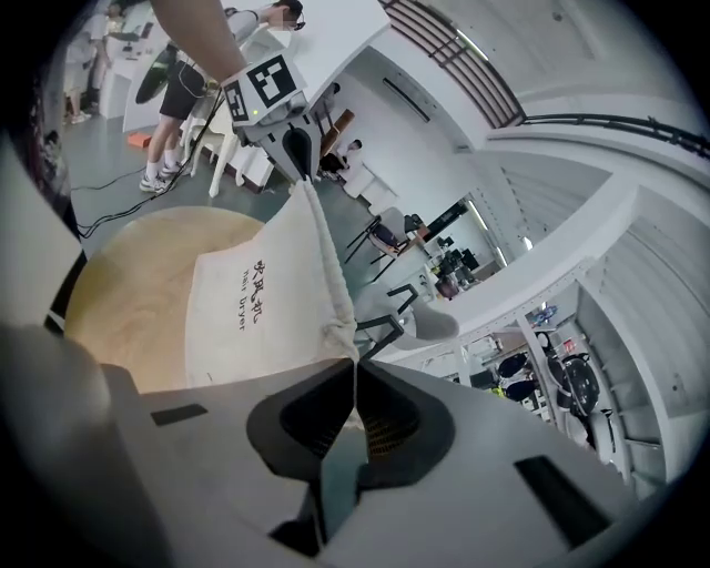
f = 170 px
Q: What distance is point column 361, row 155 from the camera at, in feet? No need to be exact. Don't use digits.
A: ten feet
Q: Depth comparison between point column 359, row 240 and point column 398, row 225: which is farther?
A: point column 359, row 240
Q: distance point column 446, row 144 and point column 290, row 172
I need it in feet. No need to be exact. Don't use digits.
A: fourteen feet
